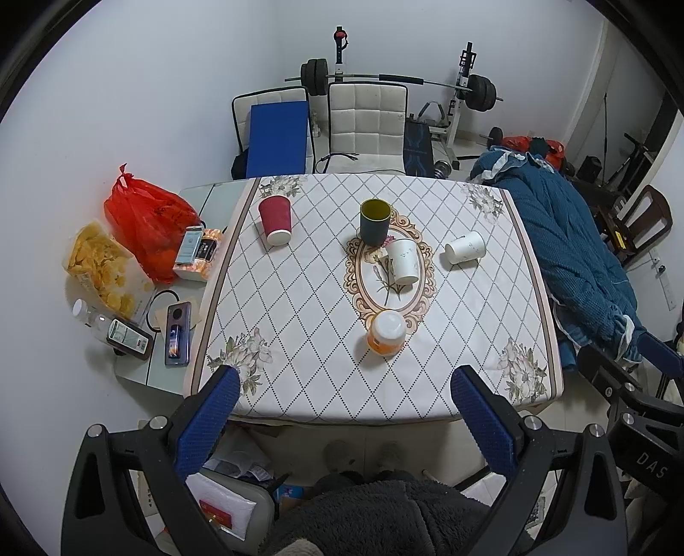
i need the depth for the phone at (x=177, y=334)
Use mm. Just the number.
541
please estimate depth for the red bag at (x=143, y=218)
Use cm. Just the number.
51.8
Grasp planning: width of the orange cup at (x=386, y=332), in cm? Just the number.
7.0
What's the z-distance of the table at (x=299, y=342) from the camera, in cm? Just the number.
54.8
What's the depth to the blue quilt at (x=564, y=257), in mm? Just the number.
1029
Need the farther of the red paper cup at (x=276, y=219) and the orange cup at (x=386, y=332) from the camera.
red paper cup
